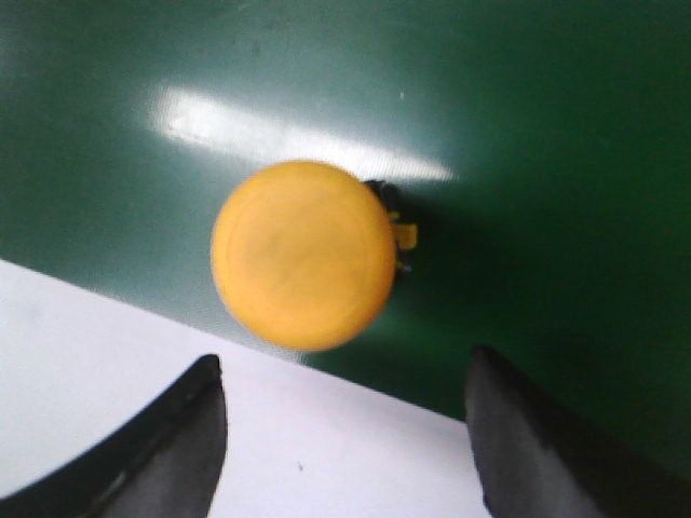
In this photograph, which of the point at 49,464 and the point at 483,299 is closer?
the point at 483,299

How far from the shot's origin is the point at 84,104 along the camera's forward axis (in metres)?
0.192

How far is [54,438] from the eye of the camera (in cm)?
28.3

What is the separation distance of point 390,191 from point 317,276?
84 mm

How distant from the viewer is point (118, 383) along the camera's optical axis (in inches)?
10.86

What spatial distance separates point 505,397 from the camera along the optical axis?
0.298 feet

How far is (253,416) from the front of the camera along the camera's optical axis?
26.6 centimetres

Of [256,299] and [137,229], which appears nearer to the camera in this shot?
[256,299]

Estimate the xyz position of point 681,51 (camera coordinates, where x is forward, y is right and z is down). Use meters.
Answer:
(0.161, 0.102, -0.059)

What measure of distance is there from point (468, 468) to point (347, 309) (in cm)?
18.9

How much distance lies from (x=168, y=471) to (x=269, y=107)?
0.427 feet

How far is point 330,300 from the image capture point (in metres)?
0.095

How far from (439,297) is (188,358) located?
14.9cm

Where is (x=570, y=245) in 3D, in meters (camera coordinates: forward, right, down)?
(0.170, 0.073, 0.000)

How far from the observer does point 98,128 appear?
192 millimetres

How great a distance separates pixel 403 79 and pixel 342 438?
0.171 m

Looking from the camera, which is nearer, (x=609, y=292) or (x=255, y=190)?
(x=255, y=190)

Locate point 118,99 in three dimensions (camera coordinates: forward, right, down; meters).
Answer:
(0.190, -0.079, -0.052)

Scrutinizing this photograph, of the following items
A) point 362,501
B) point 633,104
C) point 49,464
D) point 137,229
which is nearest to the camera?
point 633,104

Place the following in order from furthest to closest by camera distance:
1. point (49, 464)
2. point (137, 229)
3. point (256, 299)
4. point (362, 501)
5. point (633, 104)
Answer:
point (49, 464) > point (362, 501) > point (137, 229) > point (633, 104) > point (256, 299)

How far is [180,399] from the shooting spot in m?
0.091

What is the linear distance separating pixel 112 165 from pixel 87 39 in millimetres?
45

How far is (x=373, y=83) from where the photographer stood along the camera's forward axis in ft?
0.578
